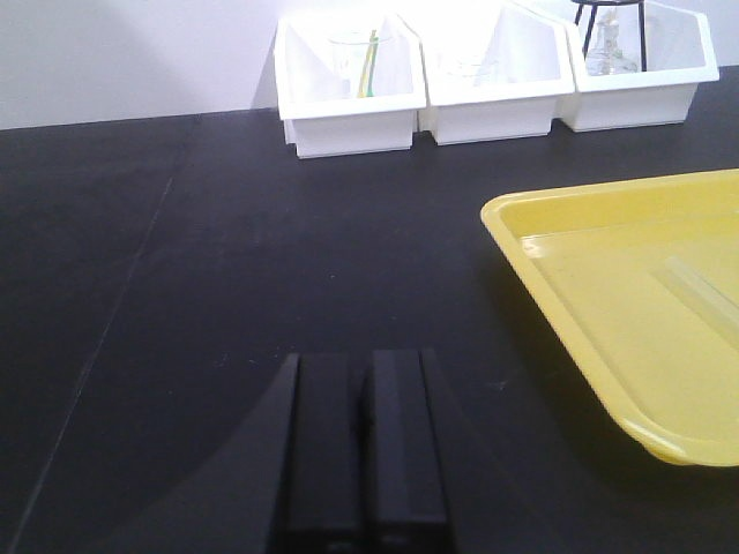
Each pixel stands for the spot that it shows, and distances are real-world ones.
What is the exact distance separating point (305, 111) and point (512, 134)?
240mm

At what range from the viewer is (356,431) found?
0.315ft

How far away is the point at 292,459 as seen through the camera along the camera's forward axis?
0.286 feet

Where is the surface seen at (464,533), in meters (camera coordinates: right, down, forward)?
(0.013, 0.034, 0.070)

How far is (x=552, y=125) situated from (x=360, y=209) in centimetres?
29.9

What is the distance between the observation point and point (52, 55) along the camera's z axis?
760 mm

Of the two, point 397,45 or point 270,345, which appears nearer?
point 270,345

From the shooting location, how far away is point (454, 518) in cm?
7.4

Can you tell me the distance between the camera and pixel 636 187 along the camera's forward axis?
18.30 inches

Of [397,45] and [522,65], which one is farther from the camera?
[522,65]

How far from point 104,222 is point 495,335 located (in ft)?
1.262

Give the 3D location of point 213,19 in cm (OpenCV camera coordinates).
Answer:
(-19.1, -31.0, 75.6)

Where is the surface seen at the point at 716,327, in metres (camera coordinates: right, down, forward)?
(0.228, 0.047, 0.365)

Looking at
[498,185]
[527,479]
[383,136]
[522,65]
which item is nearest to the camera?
[527,479]

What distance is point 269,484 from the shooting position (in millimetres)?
76

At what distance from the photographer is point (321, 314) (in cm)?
40.6

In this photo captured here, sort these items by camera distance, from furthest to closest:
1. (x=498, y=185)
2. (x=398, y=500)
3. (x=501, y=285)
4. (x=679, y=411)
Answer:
(x=498, y=185)
(x=501, y=285)
(x=679, y=411)
(x=398, y=500)

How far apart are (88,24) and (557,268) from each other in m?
0.668

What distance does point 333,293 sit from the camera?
42.6 centimetres

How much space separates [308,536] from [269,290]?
14.43 inches

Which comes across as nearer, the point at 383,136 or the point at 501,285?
the point at 501,285

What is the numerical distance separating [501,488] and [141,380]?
1.062 feet

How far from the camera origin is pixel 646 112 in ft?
2.150
